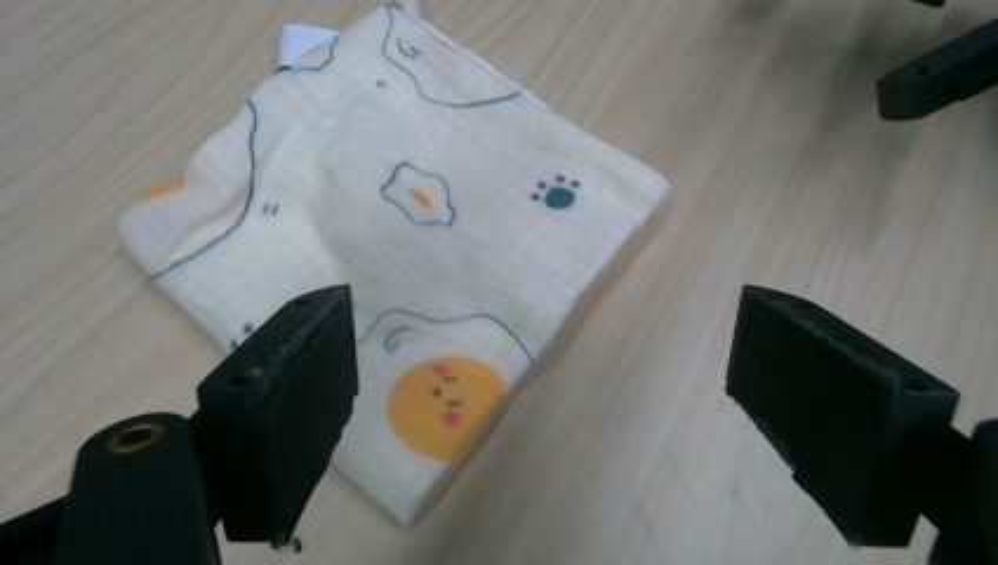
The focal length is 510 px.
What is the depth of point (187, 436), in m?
0.062
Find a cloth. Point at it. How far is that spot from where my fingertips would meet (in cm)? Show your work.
Where the fingertips would meet: pixel (542, 316), depth: about 11.4 cm
Cloth: pixel (394, 180), depth: about 18.8 cm
Ahead = object depth - fingertip depth = 18.8 - 11.4 = 7.4 cm
Right of the fingertips: about -4.8 cm
Down from the fingertips: about -4.5 cm
Total distance = sqrt(ahead^2 + right^2 + down^2) = sqrt(7.4^2 + (-4.8)^2 + (-4.5)^2) = 9.9 cm
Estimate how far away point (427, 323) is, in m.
0.170
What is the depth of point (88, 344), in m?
0.172
